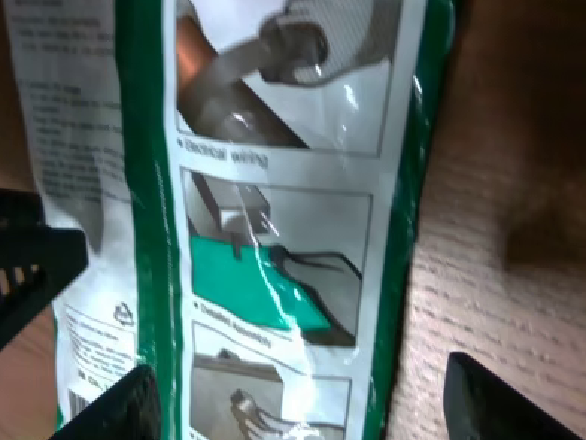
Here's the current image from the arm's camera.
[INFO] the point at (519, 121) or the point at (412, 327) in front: the point at (519, 121)
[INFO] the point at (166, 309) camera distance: 14.8 centimeters
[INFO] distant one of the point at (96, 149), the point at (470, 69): the point at (96, 149)
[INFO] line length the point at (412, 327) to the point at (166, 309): 7.3 centimeters
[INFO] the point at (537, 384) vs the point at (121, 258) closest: the point at (537, 384)
